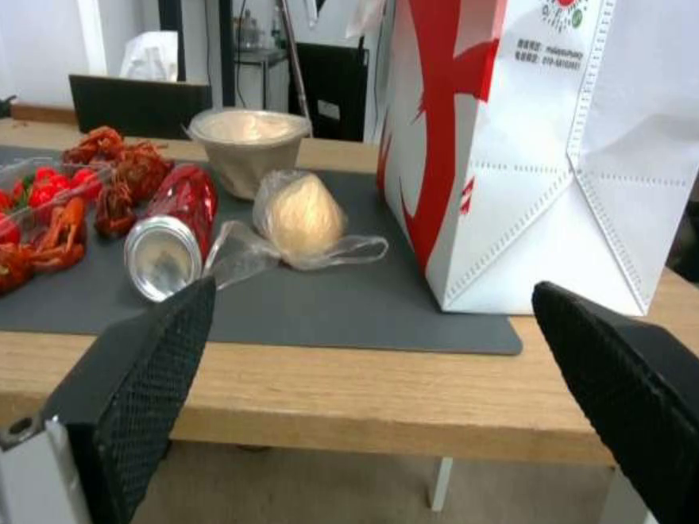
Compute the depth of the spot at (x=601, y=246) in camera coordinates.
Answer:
32.7 cm
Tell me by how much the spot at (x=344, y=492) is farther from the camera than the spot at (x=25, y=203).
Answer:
72.6 cm
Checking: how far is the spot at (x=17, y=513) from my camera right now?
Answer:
6.2 cm
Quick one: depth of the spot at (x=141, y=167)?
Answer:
47.3 cm
